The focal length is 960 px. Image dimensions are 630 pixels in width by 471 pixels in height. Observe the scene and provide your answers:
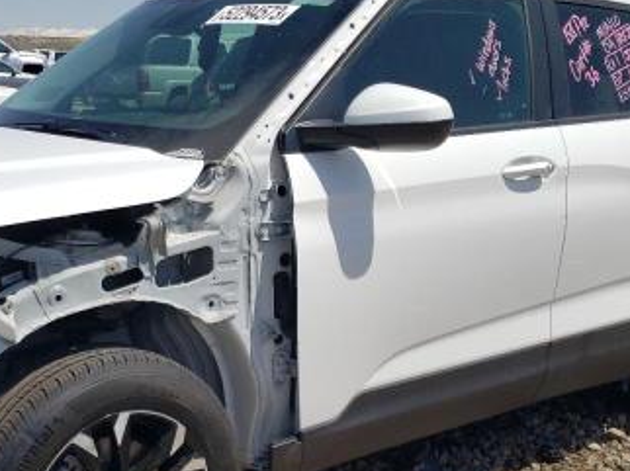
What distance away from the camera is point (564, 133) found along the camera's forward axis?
11.8ft

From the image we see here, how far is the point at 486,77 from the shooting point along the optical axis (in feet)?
11.3

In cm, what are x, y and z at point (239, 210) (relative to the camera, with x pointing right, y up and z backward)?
(-22, 7, -275)

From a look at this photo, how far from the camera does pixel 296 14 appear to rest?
10.5 ft

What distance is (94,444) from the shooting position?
8.19 feet

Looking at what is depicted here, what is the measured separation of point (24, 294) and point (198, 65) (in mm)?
1227

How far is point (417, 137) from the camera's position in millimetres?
2814

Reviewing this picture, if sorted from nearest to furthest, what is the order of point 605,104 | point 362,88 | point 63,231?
point 63,231, point 362,88, point 605,104

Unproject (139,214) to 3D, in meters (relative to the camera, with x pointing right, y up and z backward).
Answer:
(-0.49, 0.06, -2.65)

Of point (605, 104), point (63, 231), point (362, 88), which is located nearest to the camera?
point (63, 231)

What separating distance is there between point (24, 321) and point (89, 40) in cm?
191

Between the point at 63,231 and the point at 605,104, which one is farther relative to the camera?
the point at 605,104

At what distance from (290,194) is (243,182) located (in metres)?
0.15

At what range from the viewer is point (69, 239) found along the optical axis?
2.58m

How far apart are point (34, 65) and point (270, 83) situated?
3.69 meters

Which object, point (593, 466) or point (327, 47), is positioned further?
point (593, 466)

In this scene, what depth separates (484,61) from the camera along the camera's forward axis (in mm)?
3476

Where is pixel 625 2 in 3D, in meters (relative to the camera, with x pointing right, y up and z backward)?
(1.24, 0.93, -4.08)

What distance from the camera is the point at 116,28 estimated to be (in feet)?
12.8

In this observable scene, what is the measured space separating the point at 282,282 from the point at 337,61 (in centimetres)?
71

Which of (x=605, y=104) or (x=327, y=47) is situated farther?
(x=605, y=104)

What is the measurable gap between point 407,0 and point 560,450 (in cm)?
214

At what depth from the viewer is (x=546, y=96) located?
361 cm
